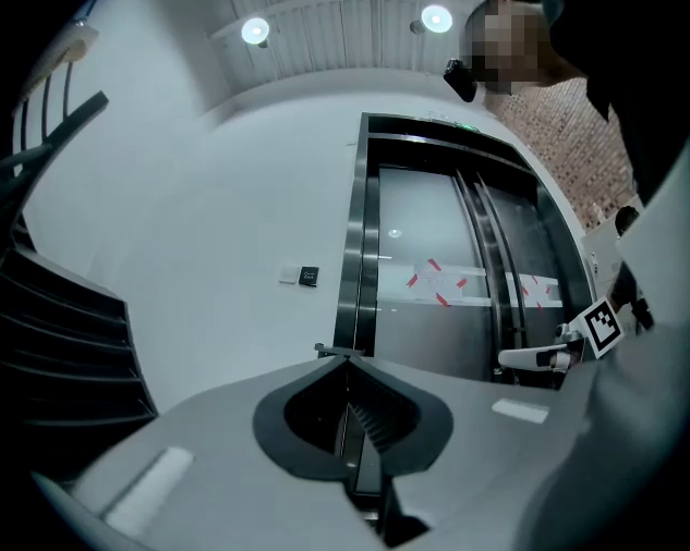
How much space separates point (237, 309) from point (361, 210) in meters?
0.807

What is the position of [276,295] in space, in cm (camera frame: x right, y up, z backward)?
(-32.1, -9.5, -73.4)

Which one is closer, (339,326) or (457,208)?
(339,326)

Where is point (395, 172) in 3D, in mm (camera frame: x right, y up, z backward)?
(427, 880, -1234)

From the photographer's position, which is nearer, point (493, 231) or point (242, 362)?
point (242, 362)

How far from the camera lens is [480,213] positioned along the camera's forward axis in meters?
1.026

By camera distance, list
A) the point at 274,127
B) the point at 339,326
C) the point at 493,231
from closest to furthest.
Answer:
1. the point at 339,326
2. the point at 493,231
3. the point at 274,127

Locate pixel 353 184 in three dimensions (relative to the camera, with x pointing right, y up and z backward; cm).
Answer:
(5.2, 54.1, -90.0)

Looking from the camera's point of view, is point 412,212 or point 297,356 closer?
point 297,356

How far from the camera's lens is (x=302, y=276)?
2.466ft

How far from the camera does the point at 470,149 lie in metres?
1.048

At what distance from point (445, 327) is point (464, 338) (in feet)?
0.446

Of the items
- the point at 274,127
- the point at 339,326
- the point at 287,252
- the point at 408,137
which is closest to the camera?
the point at 339,326

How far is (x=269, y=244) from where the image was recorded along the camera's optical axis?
834 millimetres

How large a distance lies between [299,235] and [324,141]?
3.402 feet

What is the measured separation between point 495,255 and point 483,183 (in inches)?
27.51

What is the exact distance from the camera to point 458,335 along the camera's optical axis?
0.761 meters

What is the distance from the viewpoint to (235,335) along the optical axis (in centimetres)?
67.5

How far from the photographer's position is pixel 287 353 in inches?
25.21

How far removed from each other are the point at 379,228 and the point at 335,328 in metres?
0.714

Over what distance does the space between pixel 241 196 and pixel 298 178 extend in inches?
17.18

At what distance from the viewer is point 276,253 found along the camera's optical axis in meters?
0.812

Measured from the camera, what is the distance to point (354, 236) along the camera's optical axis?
2.508ft
